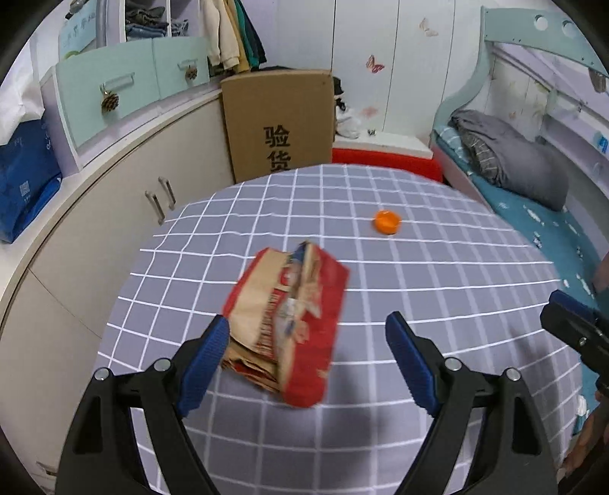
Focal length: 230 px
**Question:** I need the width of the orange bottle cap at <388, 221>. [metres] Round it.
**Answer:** about 0.03 metres

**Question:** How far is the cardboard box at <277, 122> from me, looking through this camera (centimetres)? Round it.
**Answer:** about 83 centimetres

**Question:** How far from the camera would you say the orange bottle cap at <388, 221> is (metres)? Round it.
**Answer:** about 0.25 metres

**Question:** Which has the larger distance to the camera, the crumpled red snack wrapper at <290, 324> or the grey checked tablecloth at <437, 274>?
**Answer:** the grey checked tablecloth

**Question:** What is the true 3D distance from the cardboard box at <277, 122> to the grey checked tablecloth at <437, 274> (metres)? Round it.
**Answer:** about 0.86 metres

